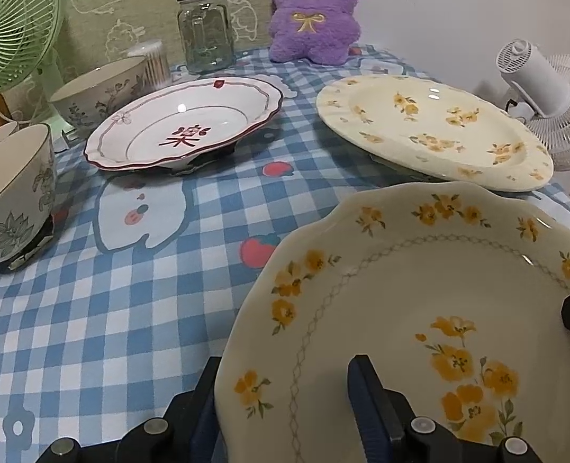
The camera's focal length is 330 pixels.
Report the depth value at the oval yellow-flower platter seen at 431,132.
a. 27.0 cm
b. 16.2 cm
a
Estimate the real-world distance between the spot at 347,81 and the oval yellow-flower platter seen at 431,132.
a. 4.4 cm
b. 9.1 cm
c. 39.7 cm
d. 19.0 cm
b
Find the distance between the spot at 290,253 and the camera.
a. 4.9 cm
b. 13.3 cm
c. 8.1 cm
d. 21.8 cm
b
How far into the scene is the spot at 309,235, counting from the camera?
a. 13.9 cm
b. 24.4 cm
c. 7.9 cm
a
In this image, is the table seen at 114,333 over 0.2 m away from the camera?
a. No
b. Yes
a
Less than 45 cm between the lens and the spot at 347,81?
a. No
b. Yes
b
